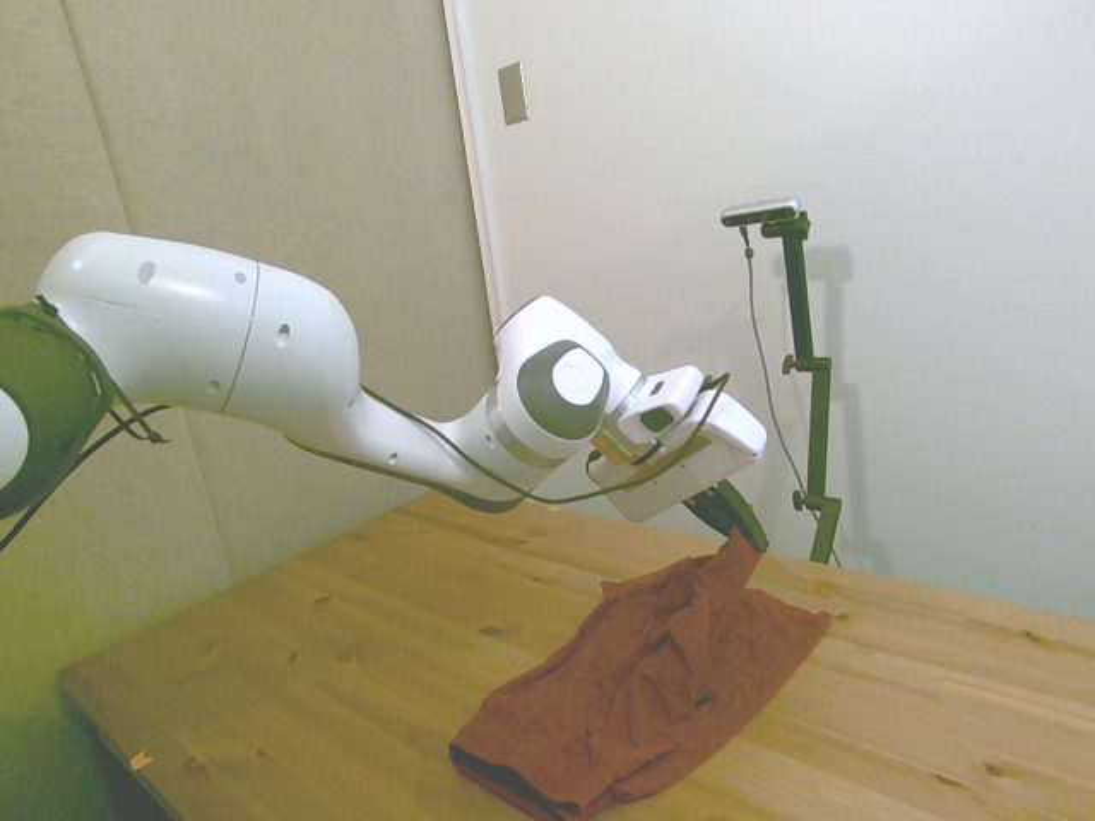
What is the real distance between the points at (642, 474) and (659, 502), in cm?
3.6
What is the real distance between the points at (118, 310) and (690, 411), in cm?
44.3
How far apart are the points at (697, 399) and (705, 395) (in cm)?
0.8
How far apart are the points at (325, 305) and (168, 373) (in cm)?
10.6
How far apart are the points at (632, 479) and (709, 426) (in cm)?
13.3
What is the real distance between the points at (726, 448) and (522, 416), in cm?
19.8
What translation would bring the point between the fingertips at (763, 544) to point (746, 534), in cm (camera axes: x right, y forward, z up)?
-2.2, -1.3, 1.3
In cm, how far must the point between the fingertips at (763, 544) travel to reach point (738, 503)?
5.8
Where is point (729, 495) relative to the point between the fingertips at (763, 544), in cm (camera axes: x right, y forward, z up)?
-4.2, -2.3, 5.4
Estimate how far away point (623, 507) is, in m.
0.74
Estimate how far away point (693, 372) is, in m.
0.63
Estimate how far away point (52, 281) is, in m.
0.39
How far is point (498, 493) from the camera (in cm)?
62.4
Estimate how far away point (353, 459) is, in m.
0.57
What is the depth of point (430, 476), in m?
0.61
